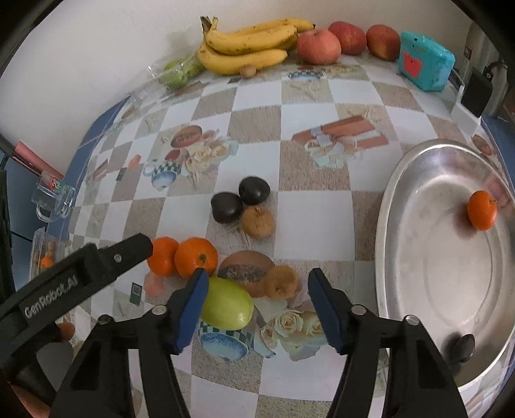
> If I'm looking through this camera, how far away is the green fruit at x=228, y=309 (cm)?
12.3 cm
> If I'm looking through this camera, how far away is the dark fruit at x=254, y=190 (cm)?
16.2 cm
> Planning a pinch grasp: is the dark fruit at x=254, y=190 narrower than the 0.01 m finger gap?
Nope
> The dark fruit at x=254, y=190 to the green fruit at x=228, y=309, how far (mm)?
95 mm
